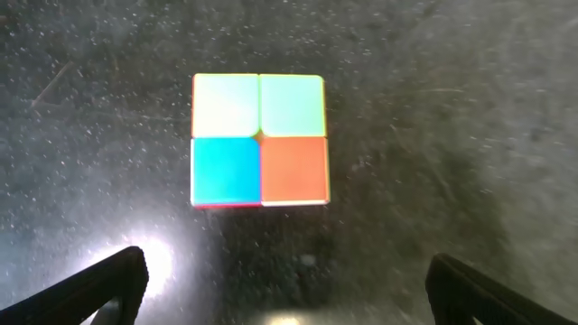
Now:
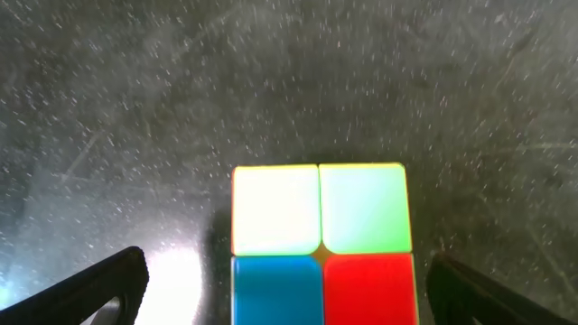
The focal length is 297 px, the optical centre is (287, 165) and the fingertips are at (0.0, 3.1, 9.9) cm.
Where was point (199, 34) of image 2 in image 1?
out of view
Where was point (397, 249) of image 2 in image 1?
[315, 134]
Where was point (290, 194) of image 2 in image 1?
[237, 94]
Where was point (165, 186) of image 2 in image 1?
[132, 112]
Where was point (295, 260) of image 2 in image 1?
[240, 141]
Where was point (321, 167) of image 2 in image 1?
[261, 76]
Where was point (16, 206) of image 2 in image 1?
out of view
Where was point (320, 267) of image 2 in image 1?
[258, 145]
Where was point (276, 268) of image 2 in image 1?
[226, 145]
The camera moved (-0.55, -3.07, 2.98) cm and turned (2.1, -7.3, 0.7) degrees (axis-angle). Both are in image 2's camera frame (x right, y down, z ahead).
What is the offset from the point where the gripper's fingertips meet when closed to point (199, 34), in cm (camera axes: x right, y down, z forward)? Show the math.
In image 1: out of view, so can't triangulate
Depth by eye ≈ 14.9 cm
Right of the camera = (x - centre x) * depth / focal length = (199 - 287) * 14.9 / 297 = -4.4 cm
Down from the camera = (y - centre y) * depth / focal length = (34 - 165) * 14.9 / 297 = -6.6 cm
From the fingertips = (right, down, depth) - fingertips = (-4.4, -6.6, 14.9) - (0.0, 3.1, 9.9) = (-4.4, -9.7, 5.0) cm
If I closed now, would that point be between the fingertips? no
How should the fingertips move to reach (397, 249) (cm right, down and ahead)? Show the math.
In image 1: (315, 134)
Lens distortion: small
Corrected for the turn = (315, 134) rotated by (-2.1, 7.3, -0.7) degrees = (353, 144)
Parallax in y = 144 - 249 = -105 px
Pixels from centre = 144 - 165 = -21 px
Depth = (focal length * move down - pixels from centre * move ahead) / parallax = (297 * (-3.07) - (-21) * 2.98) / (-105) = (-911.79 - (-62.58)) / (-105) = -849.21 / (-105) = 8.1 cm
Right of the camera = (x - centre x) * depth / focal length = (397 - 287) * 8.1 / 297 = 3.0 cm
Down from the camera = (y - centre y) * depth / focal length = (249 - 165) * 8.1 / 297 = 2.3 cm
From the fingertips = (right, down, depth) - fingertips = (3.0, 2.3, 8.1) - (0.0, 3.1, 9.9) = (3.0, -0.8, -1.8) cm
If I closed now, would that point be between the fingertips? maybe
